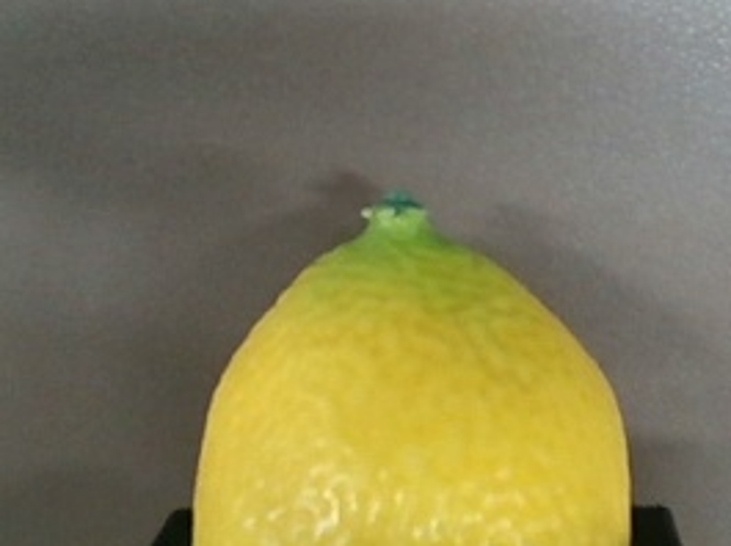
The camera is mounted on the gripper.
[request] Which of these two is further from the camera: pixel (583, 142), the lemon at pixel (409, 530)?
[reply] pixel (583, 142)
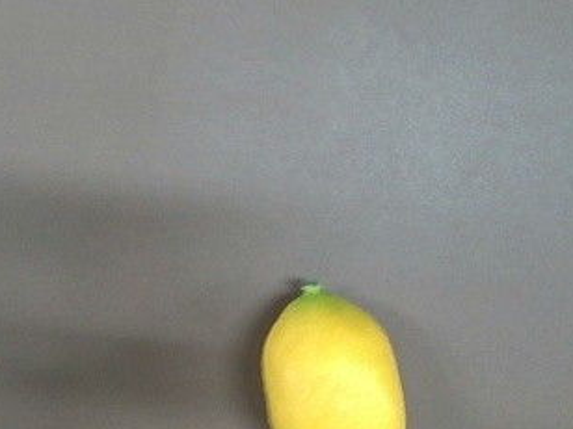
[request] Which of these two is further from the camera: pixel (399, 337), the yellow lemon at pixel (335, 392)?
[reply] pixel (399, 337)
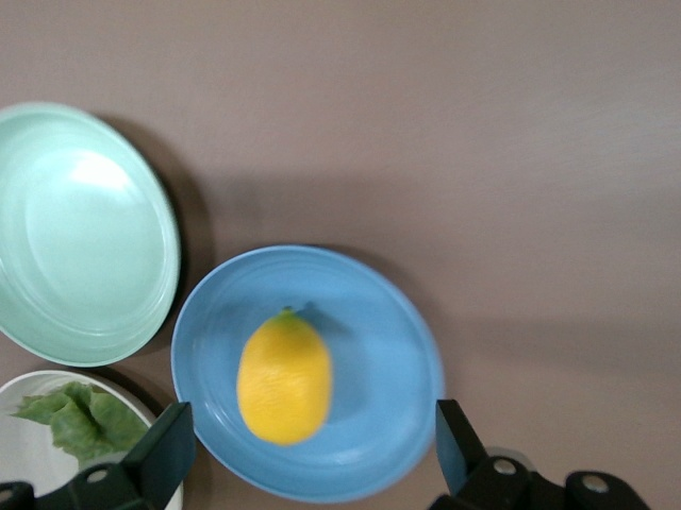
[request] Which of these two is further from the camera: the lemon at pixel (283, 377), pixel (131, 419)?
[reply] pixel (131, 419)
